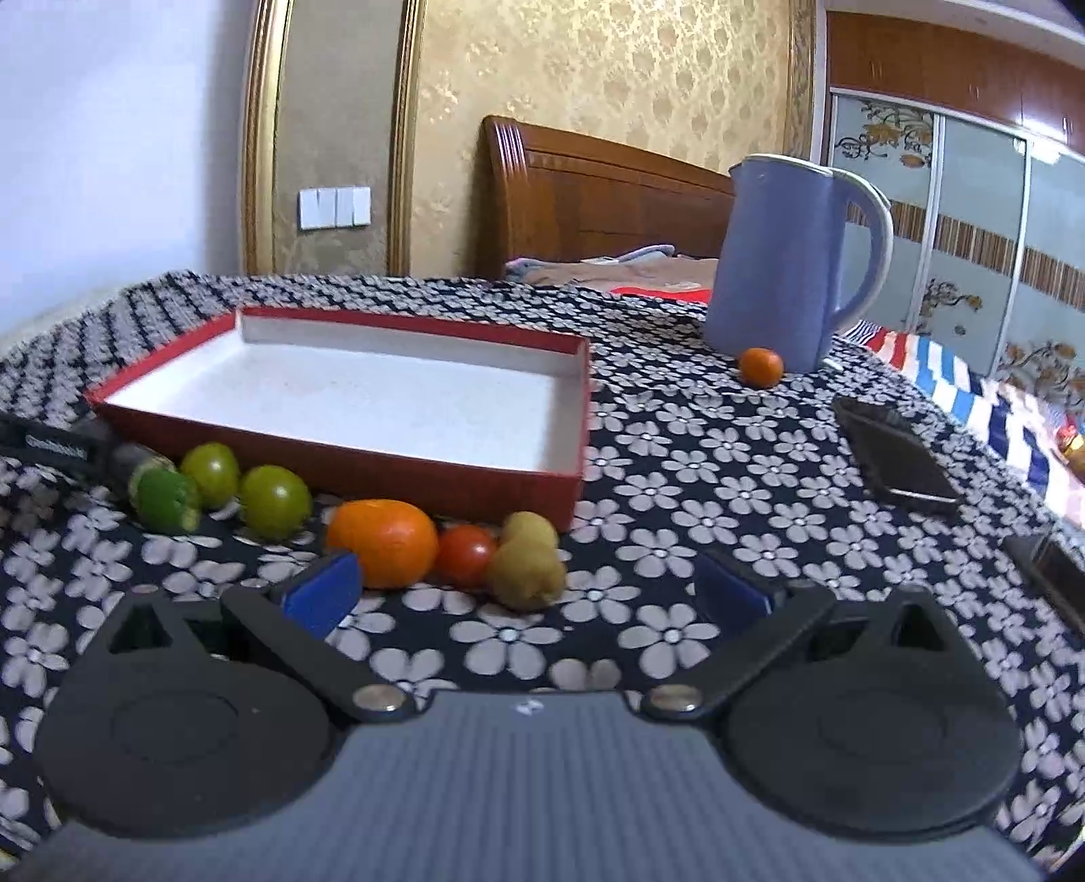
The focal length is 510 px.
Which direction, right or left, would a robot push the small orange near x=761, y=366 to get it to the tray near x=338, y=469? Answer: Left
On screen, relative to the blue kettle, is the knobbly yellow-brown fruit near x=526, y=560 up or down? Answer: Down
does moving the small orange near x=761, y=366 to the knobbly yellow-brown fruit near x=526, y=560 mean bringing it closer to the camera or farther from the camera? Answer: Closer
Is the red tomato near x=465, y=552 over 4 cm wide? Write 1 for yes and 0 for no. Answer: 0
